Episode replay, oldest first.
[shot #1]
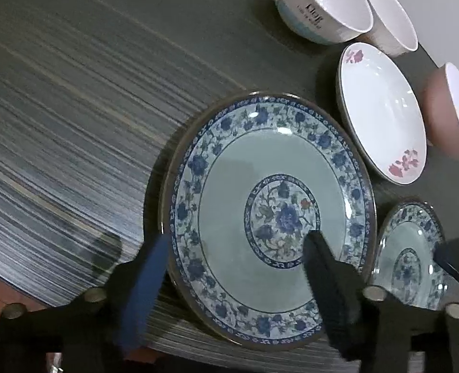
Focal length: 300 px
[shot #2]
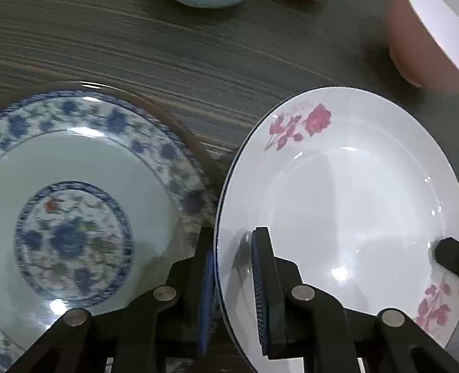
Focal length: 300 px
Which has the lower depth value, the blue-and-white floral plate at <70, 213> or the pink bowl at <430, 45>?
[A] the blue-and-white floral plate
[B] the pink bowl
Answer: [A] the blue-and-white floral plate
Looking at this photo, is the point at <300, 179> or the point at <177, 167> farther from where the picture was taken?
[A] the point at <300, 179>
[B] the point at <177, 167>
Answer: [B] the point at <177, 167>
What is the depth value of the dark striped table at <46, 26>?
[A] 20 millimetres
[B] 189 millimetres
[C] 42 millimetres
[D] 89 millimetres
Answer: [B] 189 millimetres
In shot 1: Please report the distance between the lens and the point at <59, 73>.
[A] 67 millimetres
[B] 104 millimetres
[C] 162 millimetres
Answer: [C] 162 millimetres
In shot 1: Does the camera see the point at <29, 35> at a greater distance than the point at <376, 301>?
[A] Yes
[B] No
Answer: [A] Yes
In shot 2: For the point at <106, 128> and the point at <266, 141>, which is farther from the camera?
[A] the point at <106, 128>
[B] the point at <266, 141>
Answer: [A] the point at <106, 128>
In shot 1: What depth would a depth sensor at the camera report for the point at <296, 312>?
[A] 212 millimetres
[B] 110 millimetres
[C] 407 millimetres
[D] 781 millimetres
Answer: [A] 212 millimetres
